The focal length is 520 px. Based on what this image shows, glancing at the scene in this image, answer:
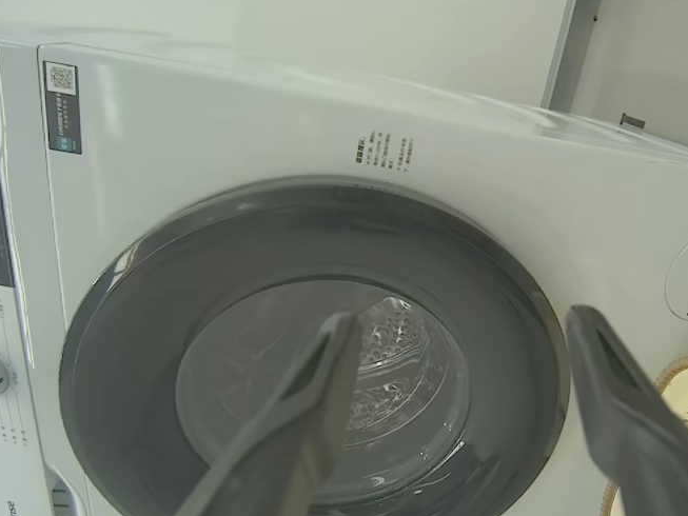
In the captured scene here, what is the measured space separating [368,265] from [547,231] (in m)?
0.178

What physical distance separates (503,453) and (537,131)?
351 mm

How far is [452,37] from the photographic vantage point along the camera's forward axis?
106.8 cm

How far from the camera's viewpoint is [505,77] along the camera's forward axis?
42.85 inches

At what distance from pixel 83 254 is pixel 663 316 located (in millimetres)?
577

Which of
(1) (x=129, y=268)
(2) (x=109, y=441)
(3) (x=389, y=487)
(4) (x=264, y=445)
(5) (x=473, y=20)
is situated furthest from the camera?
(5) (x=473, y=20)

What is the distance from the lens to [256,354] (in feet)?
1.886

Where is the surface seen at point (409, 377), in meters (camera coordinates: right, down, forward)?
(0.074, 0.139, 0.602)

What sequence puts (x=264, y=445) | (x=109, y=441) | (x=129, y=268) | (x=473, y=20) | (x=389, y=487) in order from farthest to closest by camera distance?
(x=473, y=20), (x=389, y=487), (x=109, y=441), (x=129, y=268), (x=264, y=445)

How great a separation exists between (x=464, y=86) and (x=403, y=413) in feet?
2.446

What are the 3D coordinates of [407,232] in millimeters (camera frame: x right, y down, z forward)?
(53, -23, 444)

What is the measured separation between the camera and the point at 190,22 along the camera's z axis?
1091 millimetres

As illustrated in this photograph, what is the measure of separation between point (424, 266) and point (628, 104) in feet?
2.253

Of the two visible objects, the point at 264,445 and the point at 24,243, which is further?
the point at 24,243

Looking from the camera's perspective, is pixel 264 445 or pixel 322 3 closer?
pixel 264 445

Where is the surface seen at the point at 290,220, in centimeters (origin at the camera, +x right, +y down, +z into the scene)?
(-4.1, -3.0, 44.5)

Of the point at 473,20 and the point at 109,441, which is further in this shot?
the point at 473,20

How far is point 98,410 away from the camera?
0.527 metres

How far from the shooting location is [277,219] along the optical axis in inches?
17.46

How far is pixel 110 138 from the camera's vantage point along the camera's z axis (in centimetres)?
47.1

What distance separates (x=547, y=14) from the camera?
1.049 meters

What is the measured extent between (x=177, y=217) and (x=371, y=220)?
152mm

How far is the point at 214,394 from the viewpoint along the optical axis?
58.9cm
